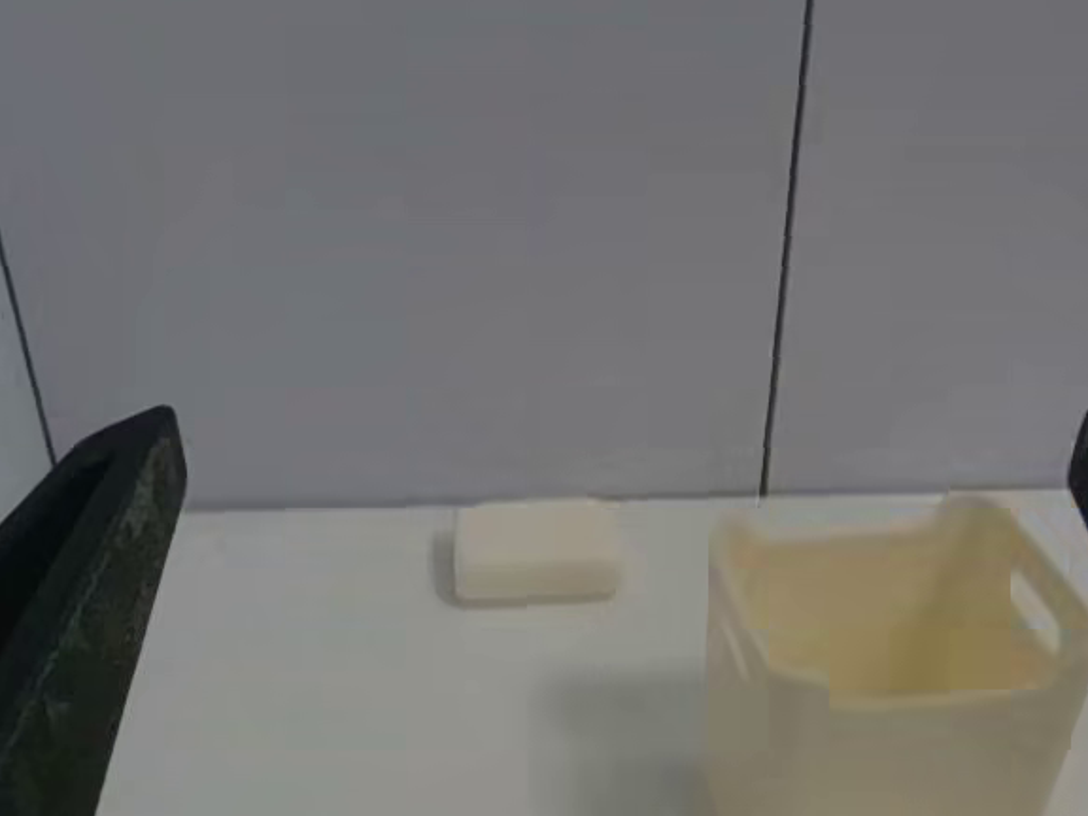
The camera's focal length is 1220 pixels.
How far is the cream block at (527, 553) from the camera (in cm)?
61.3
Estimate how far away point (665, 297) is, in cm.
64.3
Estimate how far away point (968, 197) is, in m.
0.61
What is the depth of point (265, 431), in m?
0.69
